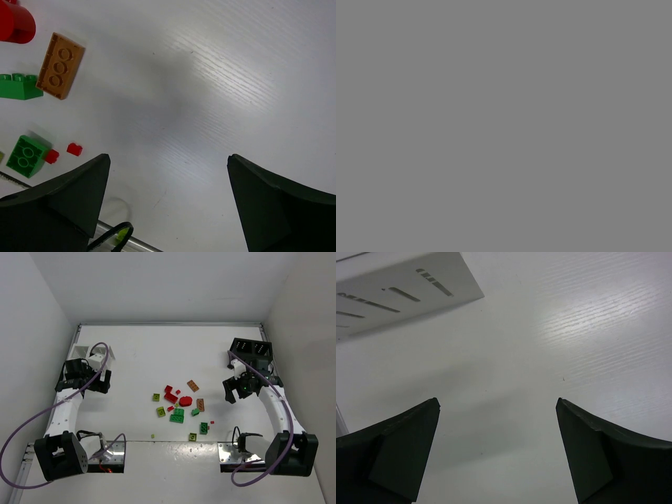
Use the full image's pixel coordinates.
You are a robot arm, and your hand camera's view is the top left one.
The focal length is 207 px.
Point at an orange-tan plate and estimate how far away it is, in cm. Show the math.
Pixel: (59, 65)
Edges: (49, 93), (69, 39)
Size in the image = sqrt((69 - 49)^2 + (93 - 39)^2) = 58 px
True size: about 6.4 cm
Depth = focal length * true size / size in the image = 207 * 6.4 / 58 = 22.8 cm
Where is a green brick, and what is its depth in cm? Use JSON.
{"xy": [26, 155], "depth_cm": 24.4}
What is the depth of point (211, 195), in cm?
27.2
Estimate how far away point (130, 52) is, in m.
0.223
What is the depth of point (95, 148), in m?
0.259
